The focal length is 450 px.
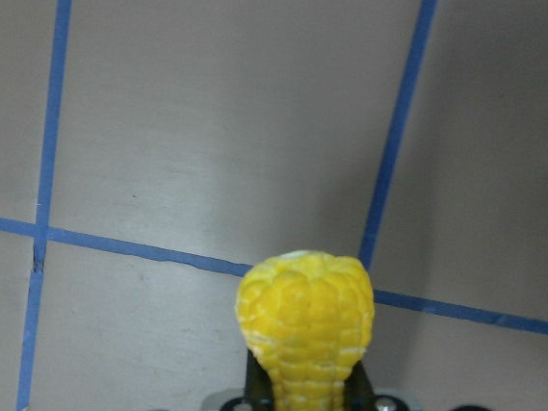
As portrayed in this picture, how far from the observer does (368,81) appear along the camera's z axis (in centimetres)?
30.2

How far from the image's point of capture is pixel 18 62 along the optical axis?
0.310 m

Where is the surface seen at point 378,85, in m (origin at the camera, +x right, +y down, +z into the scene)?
(0.070, -0.081, 0.302)

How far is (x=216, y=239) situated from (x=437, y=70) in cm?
19.0

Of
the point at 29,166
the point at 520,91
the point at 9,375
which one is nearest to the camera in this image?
the point at 520,91

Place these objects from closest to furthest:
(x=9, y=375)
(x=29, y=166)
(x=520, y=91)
1. (x=520, y=91)
2. (x=29, y=166)
3. (x=9, y=375)

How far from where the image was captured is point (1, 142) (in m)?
0.320

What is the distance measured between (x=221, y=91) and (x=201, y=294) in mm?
147

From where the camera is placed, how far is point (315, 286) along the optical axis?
13.0 centimetres

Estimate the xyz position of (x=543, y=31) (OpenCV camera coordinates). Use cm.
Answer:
(17.4, -11.3, 29.2)

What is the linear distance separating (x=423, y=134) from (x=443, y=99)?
0.085 feet

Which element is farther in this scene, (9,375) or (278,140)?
(9,375)

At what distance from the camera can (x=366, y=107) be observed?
30.4cm

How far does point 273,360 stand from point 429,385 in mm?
251

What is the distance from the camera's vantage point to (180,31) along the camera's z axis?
302 mm

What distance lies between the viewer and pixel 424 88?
301 millimetres

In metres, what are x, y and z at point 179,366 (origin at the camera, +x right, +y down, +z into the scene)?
(-0.072, 0.123, 0.340)

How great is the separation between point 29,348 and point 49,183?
0.436ft

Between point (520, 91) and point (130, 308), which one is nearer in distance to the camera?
point (520, 91)

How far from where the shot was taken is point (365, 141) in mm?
308

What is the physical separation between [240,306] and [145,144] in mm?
209

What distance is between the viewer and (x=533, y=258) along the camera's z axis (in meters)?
0.315
